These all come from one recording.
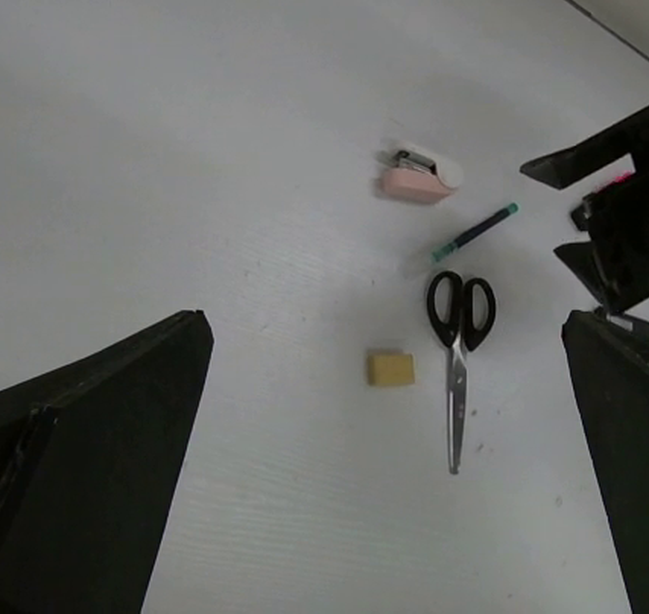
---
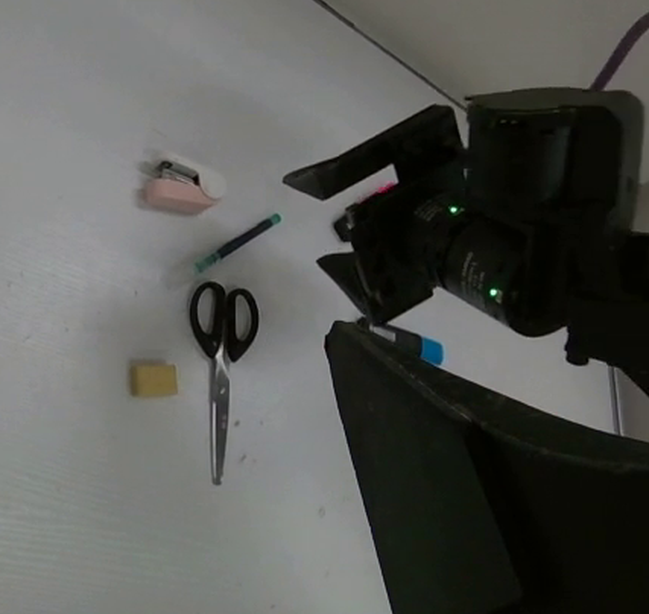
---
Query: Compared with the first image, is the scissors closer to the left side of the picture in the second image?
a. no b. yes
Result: b
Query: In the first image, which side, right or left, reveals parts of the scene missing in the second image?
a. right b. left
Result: b
